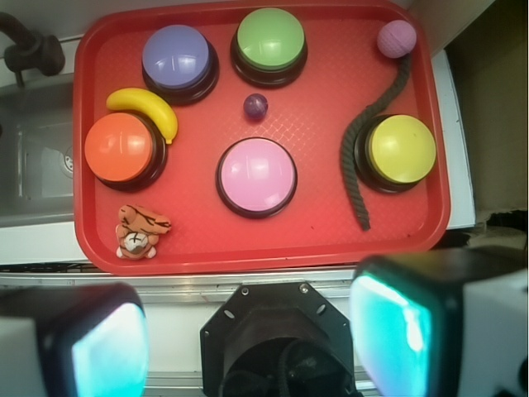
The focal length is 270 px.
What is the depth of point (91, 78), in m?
0.301
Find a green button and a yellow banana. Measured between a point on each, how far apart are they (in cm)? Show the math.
Green button: pixel (269, 37), depth ≈ 27.8 cm
Yellow banana: pixel (150, 108), depth ≈ 28.7 cm
Difference in the image plane ≈ 14.6 cm
Depth difference = 28.7 - 27.8 = 0.9 cm
Distance = sqrt(difference in the image plane^2 + depth difference^2) = sqrt(14.6^2 + 0.9^2) = 14.6 cm
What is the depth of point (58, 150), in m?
0.303
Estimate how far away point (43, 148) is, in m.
0.302
